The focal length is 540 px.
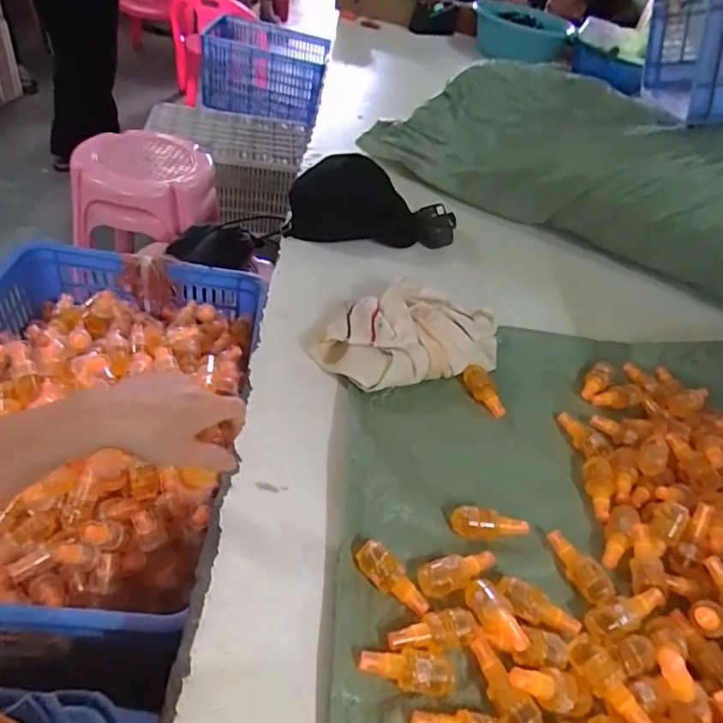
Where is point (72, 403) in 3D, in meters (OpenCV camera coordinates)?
(-0.196, 0.029, 0.365)

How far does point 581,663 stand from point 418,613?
5.63 inches

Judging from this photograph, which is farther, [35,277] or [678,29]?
[678,29]

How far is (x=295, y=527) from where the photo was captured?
1.762 ft

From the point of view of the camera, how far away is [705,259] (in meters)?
0.921

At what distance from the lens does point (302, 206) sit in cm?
88.2

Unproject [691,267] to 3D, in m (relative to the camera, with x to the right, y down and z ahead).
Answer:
(0.577, -0.164, 0.940)

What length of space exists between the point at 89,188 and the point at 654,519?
1.283 m

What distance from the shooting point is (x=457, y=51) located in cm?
177.9

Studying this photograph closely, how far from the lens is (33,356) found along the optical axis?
74.4cm

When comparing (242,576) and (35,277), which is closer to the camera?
(242,576)

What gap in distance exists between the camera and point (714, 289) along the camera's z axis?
3.148ft

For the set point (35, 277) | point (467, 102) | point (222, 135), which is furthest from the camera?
point (222, 135)

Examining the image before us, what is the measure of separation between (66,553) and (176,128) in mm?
1605

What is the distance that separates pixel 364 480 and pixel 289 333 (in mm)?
250

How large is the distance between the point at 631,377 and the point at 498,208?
0.391 m

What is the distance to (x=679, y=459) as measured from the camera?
2.140 feet

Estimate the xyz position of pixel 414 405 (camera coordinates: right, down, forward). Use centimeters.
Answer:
(6.6, 5.5, 67.7)

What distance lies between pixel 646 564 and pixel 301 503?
35.5cm

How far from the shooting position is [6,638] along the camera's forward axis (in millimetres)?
557

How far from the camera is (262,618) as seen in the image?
47.9cm

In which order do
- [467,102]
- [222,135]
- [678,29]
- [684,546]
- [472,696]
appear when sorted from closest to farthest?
[472,696] < [684,546] < [467,102] < [678,29] < [222,135]

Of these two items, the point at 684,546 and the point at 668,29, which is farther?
the point at 668,29
